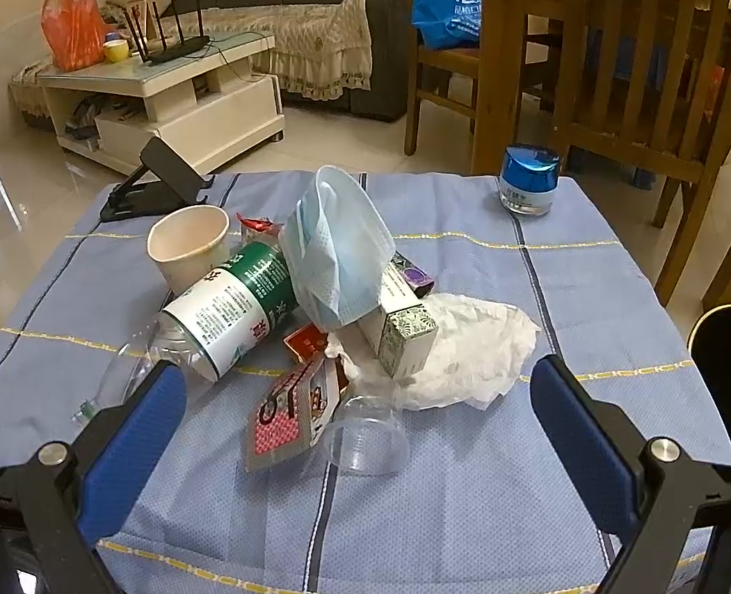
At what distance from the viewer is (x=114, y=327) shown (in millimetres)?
334

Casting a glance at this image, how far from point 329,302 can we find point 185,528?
0.168 m

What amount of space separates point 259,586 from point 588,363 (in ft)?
0.894

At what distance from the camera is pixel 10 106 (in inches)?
80.65

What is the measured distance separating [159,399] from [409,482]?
0.182 metres

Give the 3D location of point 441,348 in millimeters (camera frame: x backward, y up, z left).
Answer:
(-274, -34, -49)

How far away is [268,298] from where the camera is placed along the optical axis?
296 millimetres

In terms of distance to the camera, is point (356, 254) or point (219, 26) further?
point (219, 26)

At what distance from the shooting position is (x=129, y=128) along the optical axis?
48.72 inches

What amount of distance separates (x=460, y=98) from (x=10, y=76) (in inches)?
120.02

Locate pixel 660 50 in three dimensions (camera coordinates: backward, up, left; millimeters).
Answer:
(-553, 433, -558)

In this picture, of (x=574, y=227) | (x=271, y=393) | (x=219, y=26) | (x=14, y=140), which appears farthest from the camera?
(x=14, y=140)

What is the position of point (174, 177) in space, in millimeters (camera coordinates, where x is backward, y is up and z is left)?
(-456, 136, 227)

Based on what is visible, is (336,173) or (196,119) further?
(196,119)

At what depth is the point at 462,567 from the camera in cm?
19.5

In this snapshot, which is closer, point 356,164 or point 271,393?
point 271,393

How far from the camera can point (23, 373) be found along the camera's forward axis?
29.0 centimetres

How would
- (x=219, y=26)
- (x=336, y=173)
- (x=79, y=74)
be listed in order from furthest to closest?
(x=219, y=26)
(x=79, y=74)
(x=336, y=173)

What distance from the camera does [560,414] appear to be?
9.3 centimetres

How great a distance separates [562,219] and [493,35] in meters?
0.545

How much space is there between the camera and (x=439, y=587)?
0.614ft

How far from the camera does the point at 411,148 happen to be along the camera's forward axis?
1488 mm

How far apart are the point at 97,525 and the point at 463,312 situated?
0.858 ft
